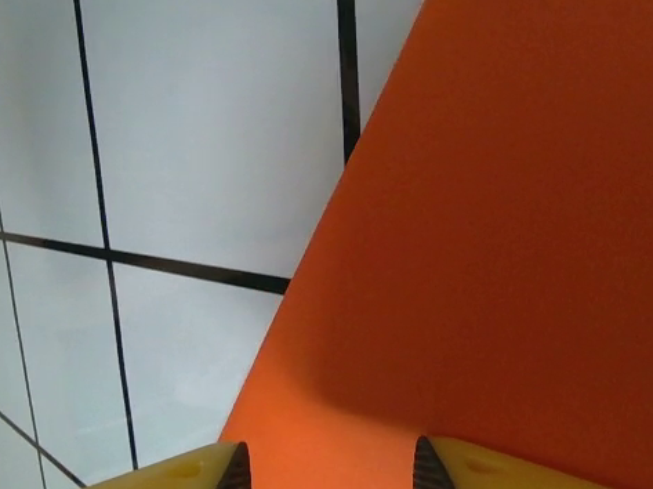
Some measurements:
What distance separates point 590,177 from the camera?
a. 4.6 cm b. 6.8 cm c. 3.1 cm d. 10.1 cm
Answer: b
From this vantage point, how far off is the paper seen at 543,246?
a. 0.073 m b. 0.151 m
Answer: a
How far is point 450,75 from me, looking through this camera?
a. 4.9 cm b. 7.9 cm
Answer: b
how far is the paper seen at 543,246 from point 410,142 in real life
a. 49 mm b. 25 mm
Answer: b
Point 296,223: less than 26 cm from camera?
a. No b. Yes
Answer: b
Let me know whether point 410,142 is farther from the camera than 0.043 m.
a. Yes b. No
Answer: a
